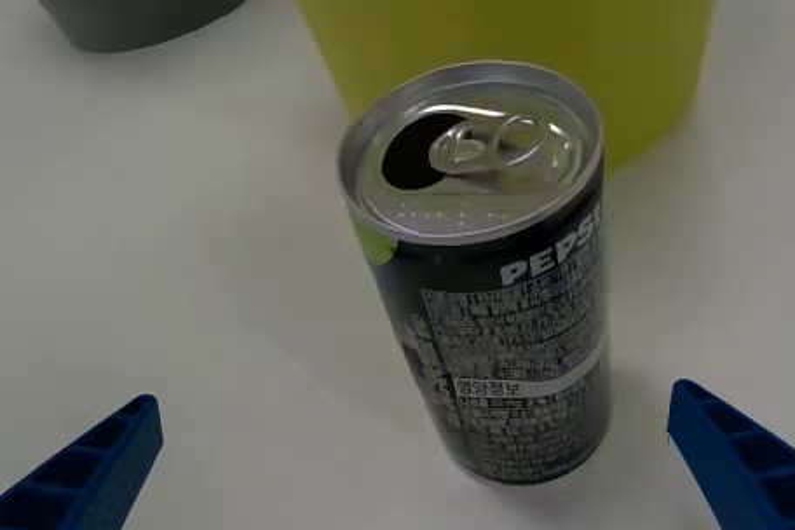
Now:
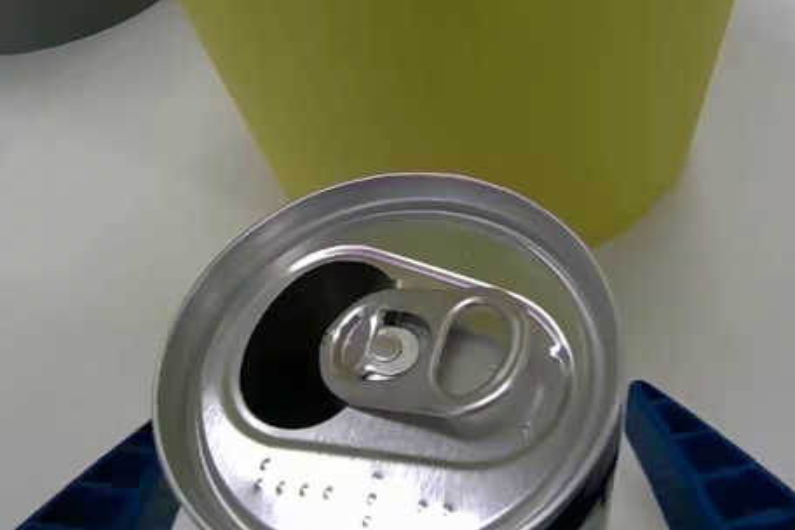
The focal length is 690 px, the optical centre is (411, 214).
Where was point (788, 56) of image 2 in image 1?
[781, 18]
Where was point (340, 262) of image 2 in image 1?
[433, 116]
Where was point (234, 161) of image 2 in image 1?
[319, 122]
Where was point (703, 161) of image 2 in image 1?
[705, 102]
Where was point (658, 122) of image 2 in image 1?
[659, 62]
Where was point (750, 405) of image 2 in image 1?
[736, 275]
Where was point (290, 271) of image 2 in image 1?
[402, 122]
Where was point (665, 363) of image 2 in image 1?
[670, 249]
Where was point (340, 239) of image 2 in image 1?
[432, 105]
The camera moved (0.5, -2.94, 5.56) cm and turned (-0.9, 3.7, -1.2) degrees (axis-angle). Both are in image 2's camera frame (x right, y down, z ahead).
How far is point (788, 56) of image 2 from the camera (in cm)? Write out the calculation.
Same point in image 1: (781, 18)
Lens distortion: small
Without the rotation = (781, 18) rotated by (0.9, -3.7, 1.2) degrees = (731, 20)
Parallax in x = 731 − 788 = -57 px
Pixels from centre = 731 − 411 = 320 px
Depth = (focal length × move right − pixels from centre × move ahead) / parallax = (690 × 0.5 − 320 × 5.56) / (-57) = (345 − 1779.2) / (-57) = -1434.2 / (-57) = 25.2 cm
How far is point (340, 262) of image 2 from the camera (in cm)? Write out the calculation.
Same point in image 1: (433, 116)
Lens distortion: small
Without the rotation = (433, 116) rotated by (0.9, -3.7, 1.2) degrees = (391, 105)
Parallax in y = 105 − 262 = -157 px
Pixels from centre = 105 − 214 = -109 px
Depth = (focal length × move down − pixels from centre × move ahead) / parallax = (690 × (-2.94) − (-109) × 5.56) / (-157) = (-2028.6 − (-606.04)) / (-157) = -1422.56 / (-157) = 9.1 cm
